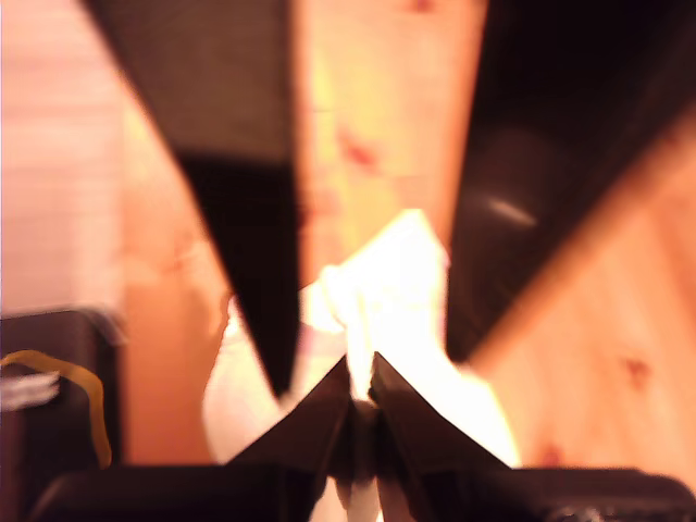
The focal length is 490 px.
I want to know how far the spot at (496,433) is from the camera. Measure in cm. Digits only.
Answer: 39.6
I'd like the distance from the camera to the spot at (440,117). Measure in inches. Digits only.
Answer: 19.6
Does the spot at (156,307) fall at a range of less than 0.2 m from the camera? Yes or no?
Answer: No.
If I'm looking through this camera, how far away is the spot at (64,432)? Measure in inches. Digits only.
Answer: 34.2
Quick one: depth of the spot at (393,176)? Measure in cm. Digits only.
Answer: 45.7
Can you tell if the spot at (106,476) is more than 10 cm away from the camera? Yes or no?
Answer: No.
